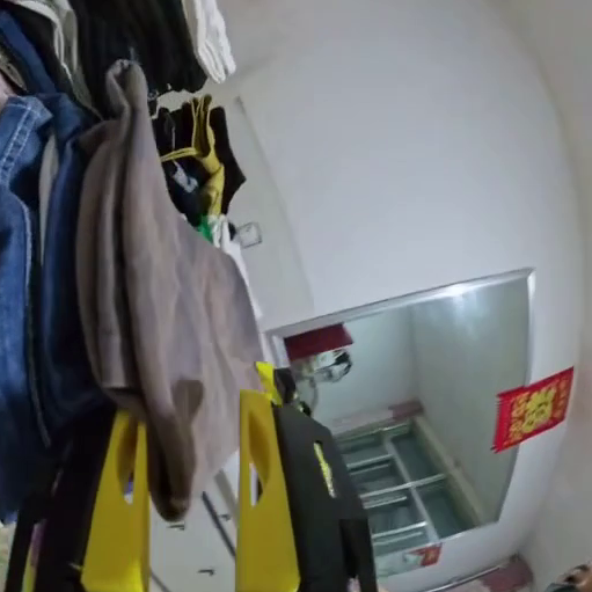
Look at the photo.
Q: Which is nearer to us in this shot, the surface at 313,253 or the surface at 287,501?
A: surface at 287,501
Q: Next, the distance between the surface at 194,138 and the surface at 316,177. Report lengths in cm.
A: 90.4
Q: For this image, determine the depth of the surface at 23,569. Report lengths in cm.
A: 3.4
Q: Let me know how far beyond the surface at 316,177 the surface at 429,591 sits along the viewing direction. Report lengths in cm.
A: 26.3
